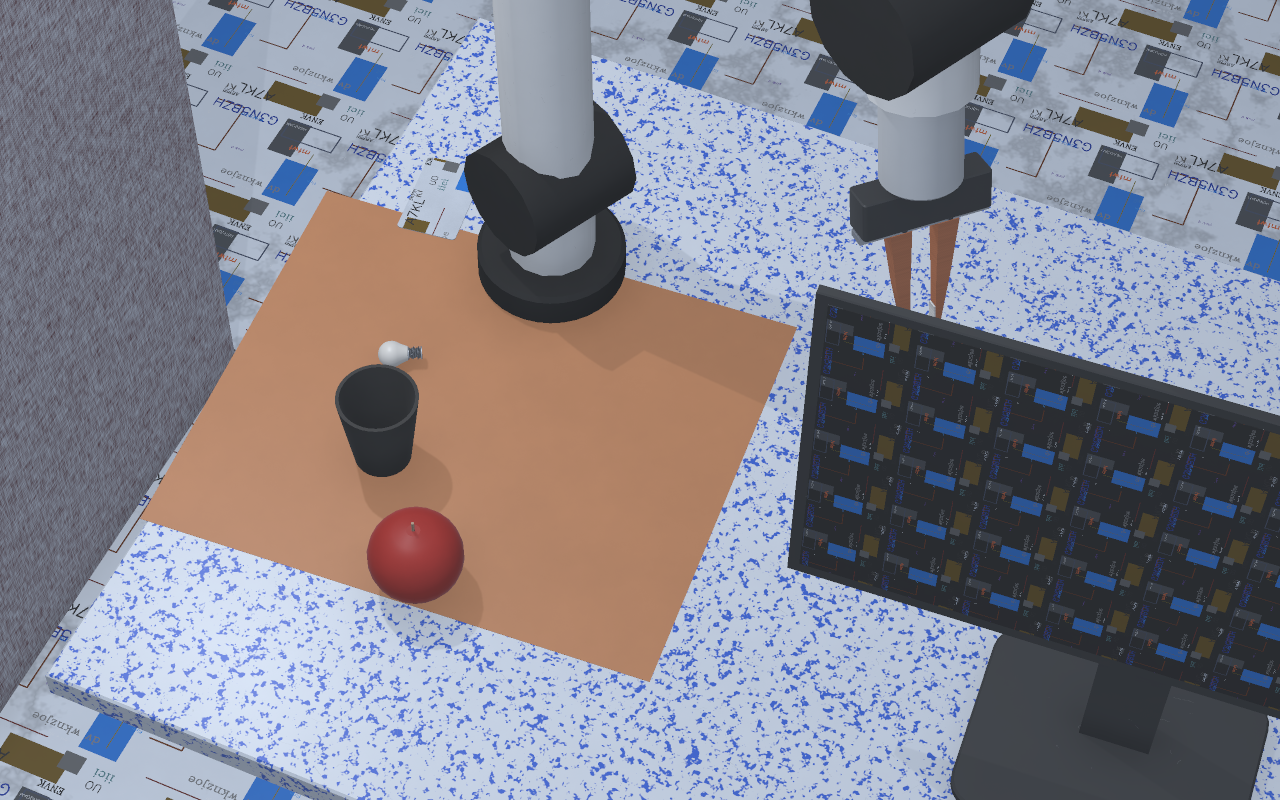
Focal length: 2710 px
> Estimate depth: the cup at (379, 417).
2.25 metres
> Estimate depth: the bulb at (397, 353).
2.29 metres
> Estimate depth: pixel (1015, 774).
2.07 metres
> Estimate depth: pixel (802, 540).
2.00 metres
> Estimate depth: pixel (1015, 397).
1.78 metres
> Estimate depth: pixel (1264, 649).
1.90 metres
